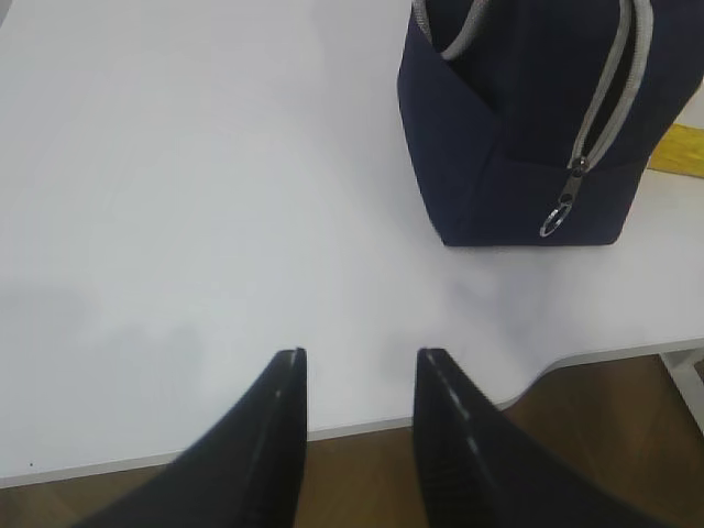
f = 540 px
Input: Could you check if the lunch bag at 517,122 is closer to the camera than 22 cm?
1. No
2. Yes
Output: 1
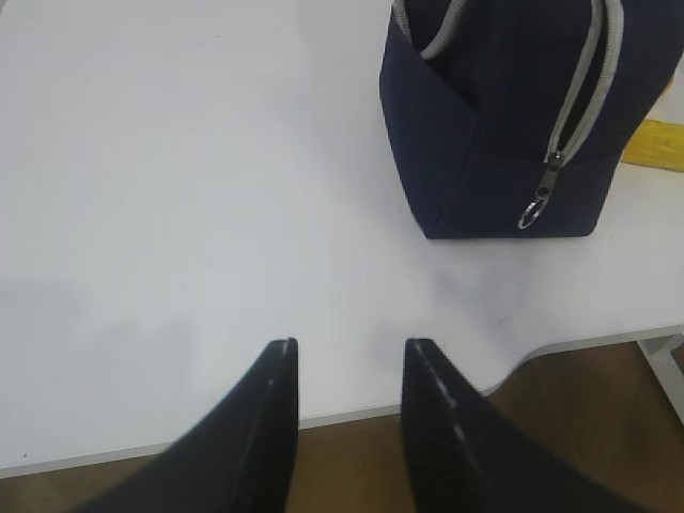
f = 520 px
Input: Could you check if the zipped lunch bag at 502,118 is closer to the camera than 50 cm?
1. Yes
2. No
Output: 1
